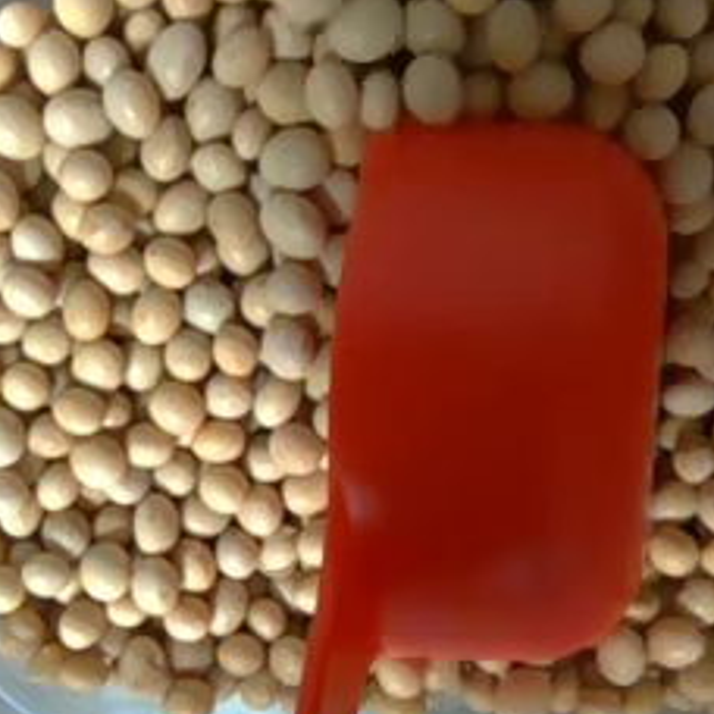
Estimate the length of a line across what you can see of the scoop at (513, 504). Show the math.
Real span ≈ 3.2 cm
Endpoints: (331, 485), (642, 518)
Span in pixels = sqrt((642 - 331)^2 + (518 - 485)^2) = 313 px
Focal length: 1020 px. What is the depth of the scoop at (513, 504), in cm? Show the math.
Depth = focal length * real span / span in pixels = 1020 * 3.2 / 313 = 10.4 cm
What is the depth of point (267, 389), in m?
0.122
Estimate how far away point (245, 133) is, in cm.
11.4
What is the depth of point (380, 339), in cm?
10.1
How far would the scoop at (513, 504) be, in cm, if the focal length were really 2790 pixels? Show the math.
Depth = focal length * real span / span in pixels = 2790 * 3.2 / 313 = 28.5 cm
